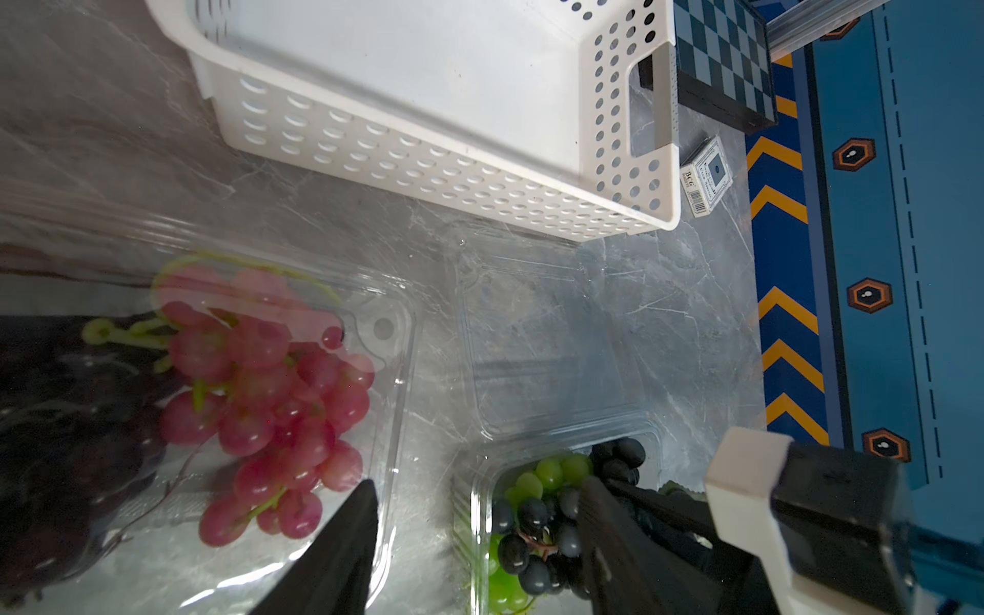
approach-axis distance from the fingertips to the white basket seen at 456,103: 22.3 centimeters
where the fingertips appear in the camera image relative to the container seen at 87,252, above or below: below
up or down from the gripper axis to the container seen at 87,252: up
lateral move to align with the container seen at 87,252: left 16.7 centimeters
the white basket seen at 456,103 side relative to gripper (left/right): left
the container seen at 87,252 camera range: 14.6 centimeters
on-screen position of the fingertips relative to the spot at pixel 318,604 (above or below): above
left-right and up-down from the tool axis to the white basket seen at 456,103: left 1.8 centimeters; up 9.6 centimeters
